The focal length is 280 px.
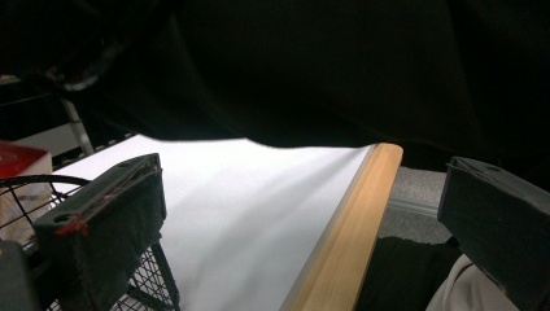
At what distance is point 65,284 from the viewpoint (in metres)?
0.060

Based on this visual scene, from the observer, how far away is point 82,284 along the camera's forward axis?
2.38 inches

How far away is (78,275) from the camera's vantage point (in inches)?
2.35

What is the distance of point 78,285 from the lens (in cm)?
6.0

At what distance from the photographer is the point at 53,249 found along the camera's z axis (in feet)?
0.188
